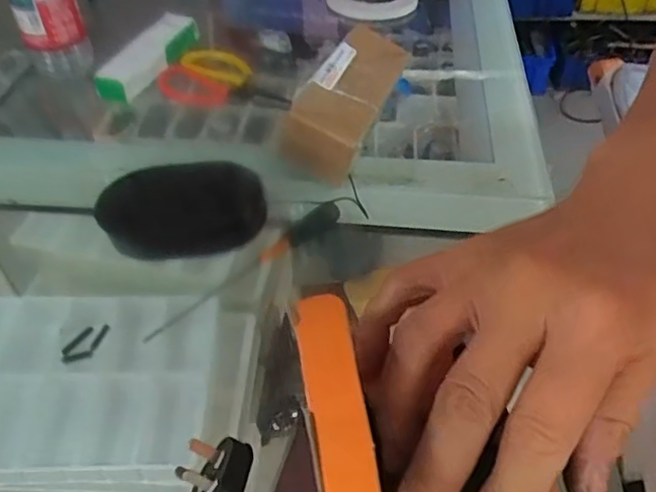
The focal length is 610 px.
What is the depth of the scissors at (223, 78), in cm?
69.5
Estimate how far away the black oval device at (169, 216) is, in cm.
44.9
